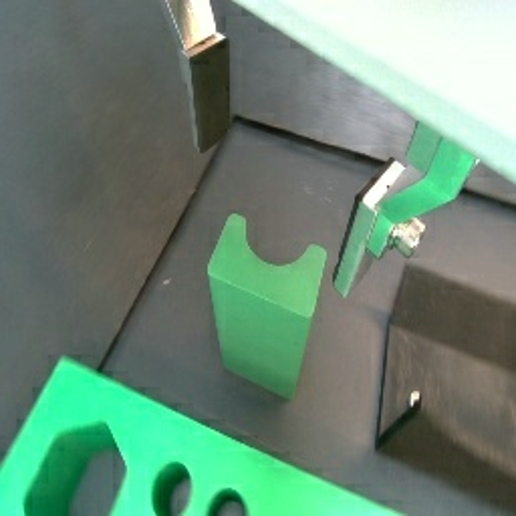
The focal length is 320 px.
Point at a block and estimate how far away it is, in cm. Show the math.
Location: (265, 313)
Endpoints: (212, 294), (312, 318)
Span in pixels = sqrt((312 - 212)**2 + (318 - 294)**2) = 103 px
Actual span ~ 5.8 cm
Depth = focal length * actual span / span in pixels = 320 * 5.8 / 103 = 18.0 cm
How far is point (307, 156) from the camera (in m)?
0.362
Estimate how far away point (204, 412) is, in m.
0.236
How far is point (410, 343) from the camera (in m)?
0.253
